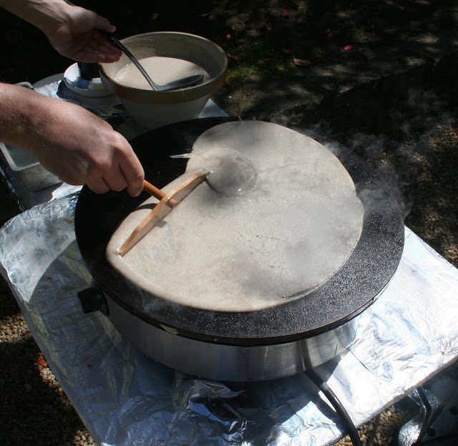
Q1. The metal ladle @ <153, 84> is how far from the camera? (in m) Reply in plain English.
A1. Looks like 1.111 m.

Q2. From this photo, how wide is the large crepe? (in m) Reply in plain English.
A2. Best guess: 0.312 m.

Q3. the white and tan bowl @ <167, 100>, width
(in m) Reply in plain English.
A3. Roughly 0.198 m.

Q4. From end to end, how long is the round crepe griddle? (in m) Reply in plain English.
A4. 0.389 m or so.

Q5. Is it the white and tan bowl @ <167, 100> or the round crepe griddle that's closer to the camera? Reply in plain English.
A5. Closer: the round crepe griddle

